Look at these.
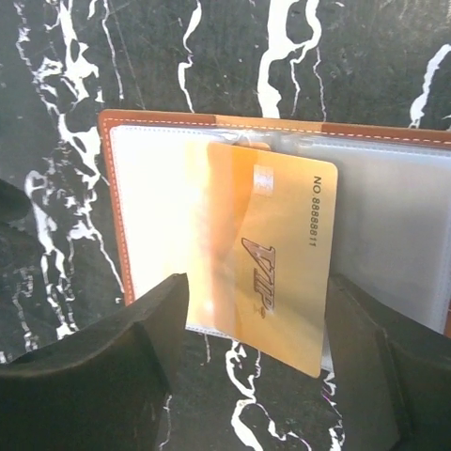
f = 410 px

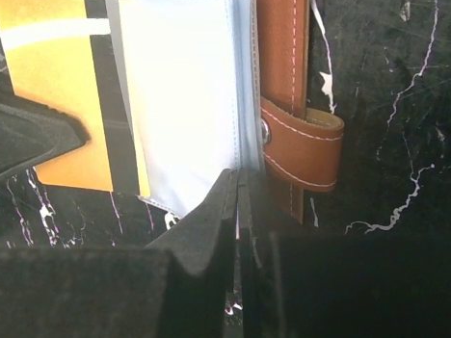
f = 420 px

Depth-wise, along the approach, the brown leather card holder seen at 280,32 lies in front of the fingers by 1.8 cm.
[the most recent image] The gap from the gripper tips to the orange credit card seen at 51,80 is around 7.7 cm.
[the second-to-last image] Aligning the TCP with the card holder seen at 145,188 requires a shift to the left.
